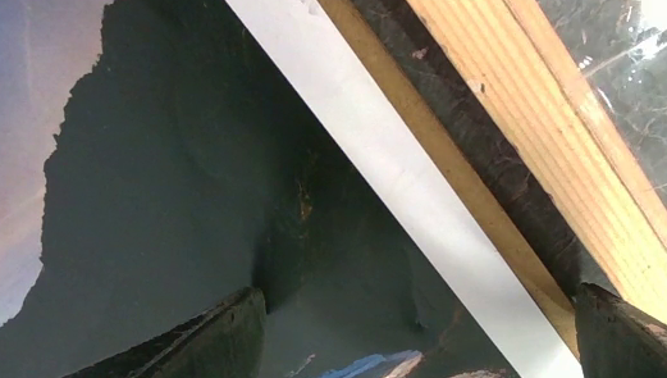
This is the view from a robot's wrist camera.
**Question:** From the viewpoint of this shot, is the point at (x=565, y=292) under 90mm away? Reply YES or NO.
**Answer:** NO

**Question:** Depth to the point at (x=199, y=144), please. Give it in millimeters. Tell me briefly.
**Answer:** 138mm, roughly.

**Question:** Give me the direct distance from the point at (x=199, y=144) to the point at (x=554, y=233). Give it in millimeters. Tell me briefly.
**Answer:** Somewhere around 90mm.

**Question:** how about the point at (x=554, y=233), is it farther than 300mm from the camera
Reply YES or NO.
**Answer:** NO

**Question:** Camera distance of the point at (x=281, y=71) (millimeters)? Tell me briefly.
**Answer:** Its depth is about 128mm.

